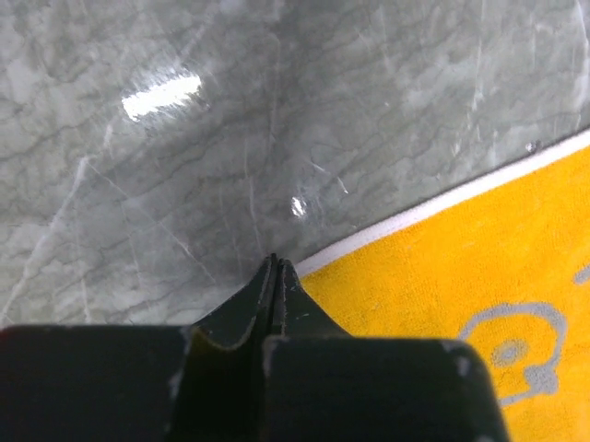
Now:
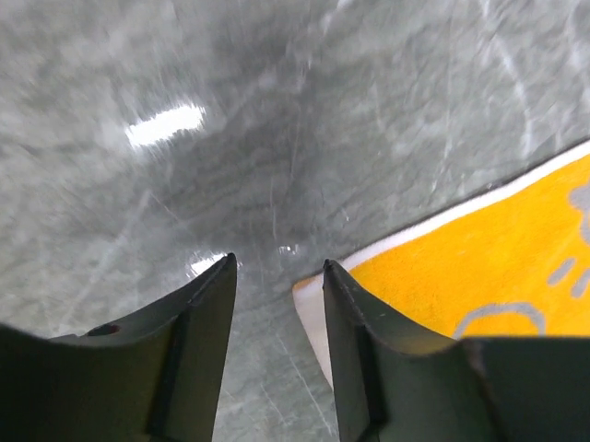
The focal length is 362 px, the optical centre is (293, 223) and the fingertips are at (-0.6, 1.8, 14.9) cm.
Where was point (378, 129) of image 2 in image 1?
[385, 71]
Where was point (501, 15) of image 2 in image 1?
out of view
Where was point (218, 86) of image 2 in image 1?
[164, 13]
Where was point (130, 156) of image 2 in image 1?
[53, 113]
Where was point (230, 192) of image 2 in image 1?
[192, 160]
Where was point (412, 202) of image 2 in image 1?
[428, 169]
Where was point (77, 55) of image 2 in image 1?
out of view
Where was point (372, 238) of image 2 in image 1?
[377, 215]
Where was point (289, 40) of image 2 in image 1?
out of view
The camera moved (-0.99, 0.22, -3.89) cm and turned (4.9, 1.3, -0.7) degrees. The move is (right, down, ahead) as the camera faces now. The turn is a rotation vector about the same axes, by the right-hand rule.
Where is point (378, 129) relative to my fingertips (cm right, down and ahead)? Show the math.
In image 1: (385, 71)
Lens distortion: small
Corrected for the turn = (385, 71) rotated by (-4.9, -1.3, 0.7) degrees = (375, 108)
Shift in y = 108 - 129 = -21 px
Pixels from centre = 108 - 223 = -115 px
Depth = (focal length * move down - pixels from centre * move ahead) / shift = (362 * 0.22 - (-115) * (-3.89)) / (-21) = (79.64 - 447.35) / (-21) = -367.71 / (-21) = 17.5 cm
Right of the camera = (x - centre x) * depth / focal length = (378 - 293) * 17.5 / 362 = 4.1 cm
Down from the camera = (y - centre y) * depth / focal length = (129 - 223) * 17.5 / 362 = -4.5 cm
From the fingertips = (right, down, depth) - fingertips = (4.1, -4.5, 17.5) - (-0.6, 1.8, 14.9) = (4.7, -6.3, 2.6) cm
Between the fingers? no
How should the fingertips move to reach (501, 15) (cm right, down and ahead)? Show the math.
In image 1: out of view, so can't triangulate
Estimated depth ~ 16.6 cm
Right of the camera ~ 9.7 cm
Down from the camera ~ -9.7 cm
From the fingertips = (right, down, depth) - fingertips = (9.7, -9.7, 16.6) - (-0.6, 1.8, 14.9) = (10.3, -11.5, 1.7) cm
Between the fingers? no
